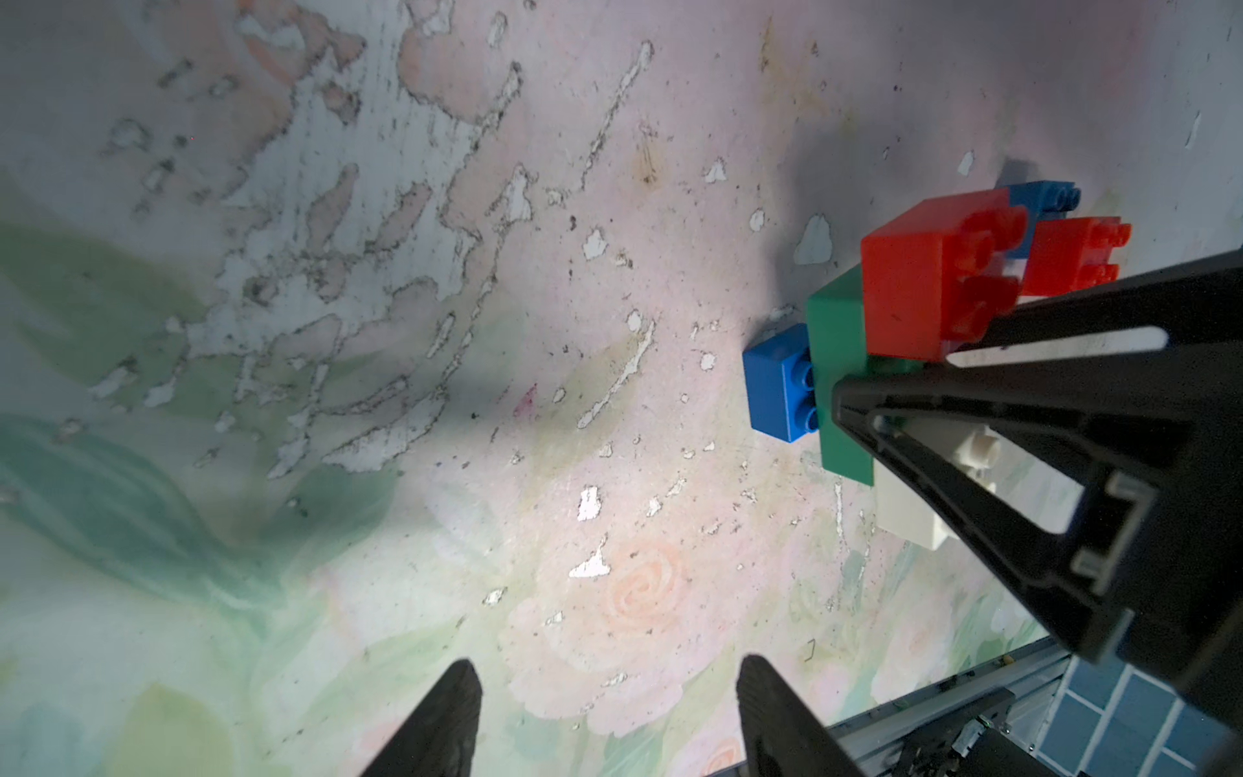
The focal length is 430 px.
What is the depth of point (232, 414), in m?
0.097
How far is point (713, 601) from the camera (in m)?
0.192
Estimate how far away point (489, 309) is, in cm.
11.7
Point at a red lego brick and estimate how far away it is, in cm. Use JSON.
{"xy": [939, 289], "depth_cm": 10.2}
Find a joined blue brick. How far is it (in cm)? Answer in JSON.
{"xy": [779, 360], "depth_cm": 15.0}
